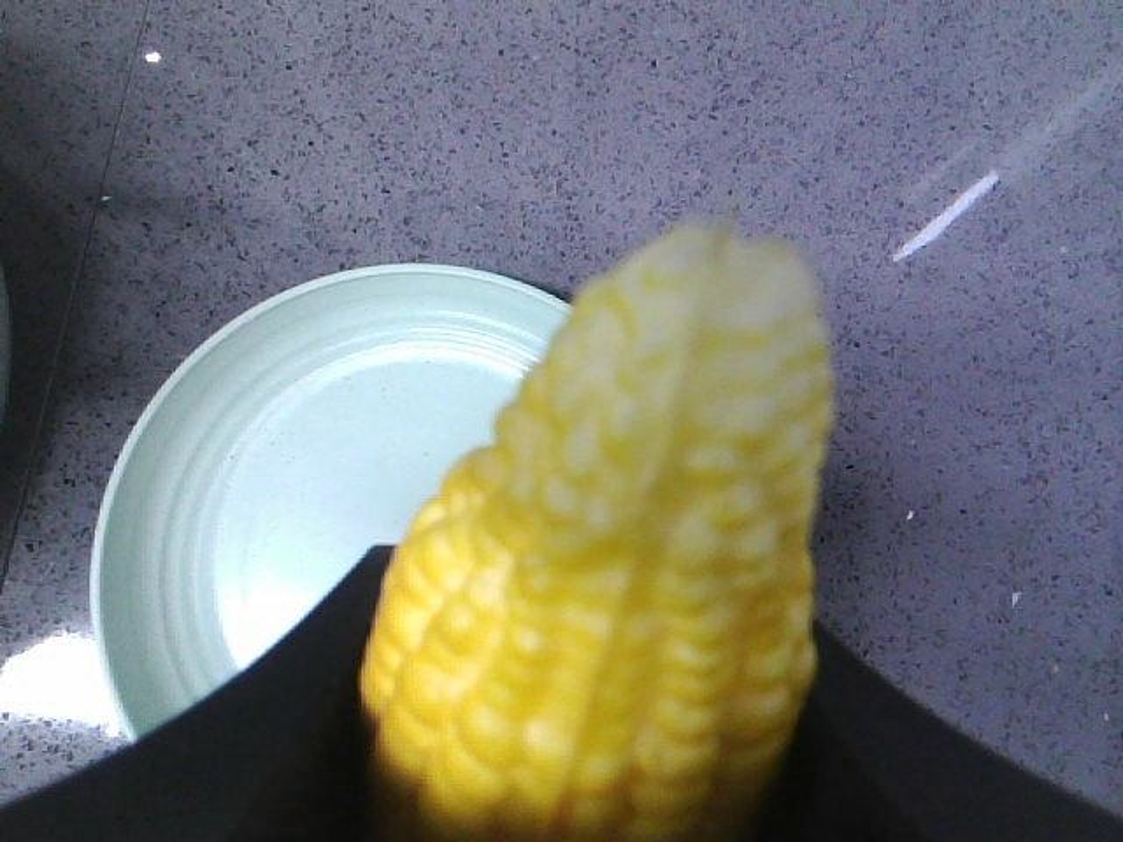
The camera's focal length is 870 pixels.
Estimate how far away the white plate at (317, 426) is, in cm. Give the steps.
Actual size ≈ 16.6 cm
Opposite edges: (94, 614), (499, 275)
Size in pixels = √((499 - 94)² + (614 - 275)²) = 528 px
Depth = focal length · actual size / size in pixels = 870 · 16.6 / 528 = 27.4 cm
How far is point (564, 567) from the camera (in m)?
0.070
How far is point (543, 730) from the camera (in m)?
0.072
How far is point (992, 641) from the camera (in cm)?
31.5
